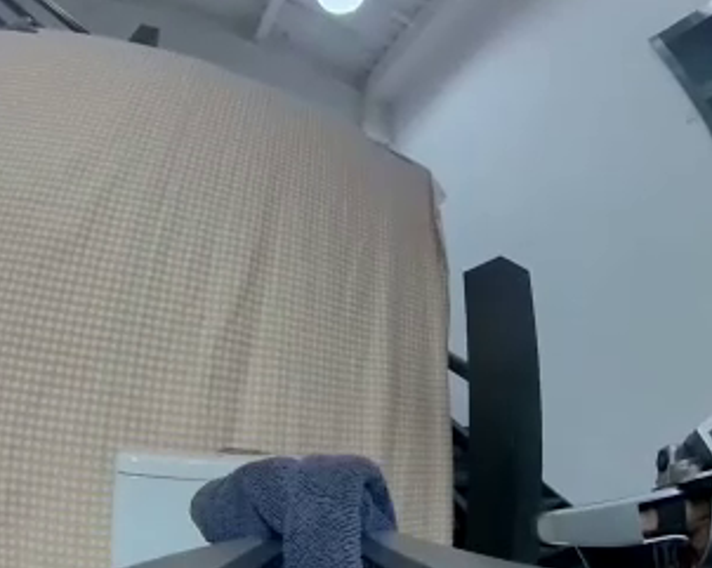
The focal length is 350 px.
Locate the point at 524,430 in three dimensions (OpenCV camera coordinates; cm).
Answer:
(42.4, 34.8, 79.4)

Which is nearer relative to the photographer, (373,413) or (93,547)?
(93,547)

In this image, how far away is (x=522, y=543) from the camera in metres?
0.679

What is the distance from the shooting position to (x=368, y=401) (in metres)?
0.845

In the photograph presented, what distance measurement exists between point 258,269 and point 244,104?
58.4 cm

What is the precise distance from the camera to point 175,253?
76.0cm

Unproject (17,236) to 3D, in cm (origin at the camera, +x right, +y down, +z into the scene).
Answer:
(-73.8, -13.5, 59.8)

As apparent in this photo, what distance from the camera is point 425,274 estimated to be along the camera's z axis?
44.48 inches

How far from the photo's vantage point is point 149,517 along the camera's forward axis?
0.342 m

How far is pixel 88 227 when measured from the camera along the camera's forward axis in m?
0.689

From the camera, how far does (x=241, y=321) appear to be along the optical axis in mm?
764

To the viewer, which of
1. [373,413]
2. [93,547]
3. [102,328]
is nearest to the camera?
[93,547]

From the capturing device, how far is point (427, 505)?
805 millimetres

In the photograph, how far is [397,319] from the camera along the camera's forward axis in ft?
3.271

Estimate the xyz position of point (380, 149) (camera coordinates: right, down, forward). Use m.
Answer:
(0.093, -0.488, 1.282)

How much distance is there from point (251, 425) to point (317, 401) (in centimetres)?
16.5

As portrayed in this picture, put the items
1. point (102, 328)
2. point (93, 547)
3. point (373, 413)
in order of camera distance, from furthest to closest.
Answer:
point (373, 413)
point (102, 328)
point (93, 547)

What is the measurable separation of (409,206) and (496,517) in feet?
3.213

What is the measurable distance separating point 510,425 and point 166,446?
78.1 centimetres

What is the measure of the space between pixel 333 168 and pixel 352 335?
0.544 m

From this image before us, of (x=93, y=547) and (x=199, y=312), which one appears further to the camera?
(x=199, y=312)

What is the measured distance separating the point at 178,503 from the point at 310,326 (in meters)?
0.523
